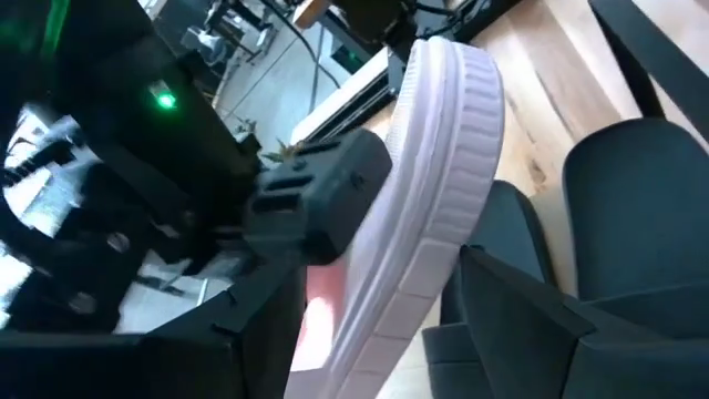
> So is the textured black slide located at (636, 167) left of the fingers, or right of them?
right
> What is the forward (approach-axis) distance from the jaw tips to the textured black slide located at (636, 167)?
~0.112 m
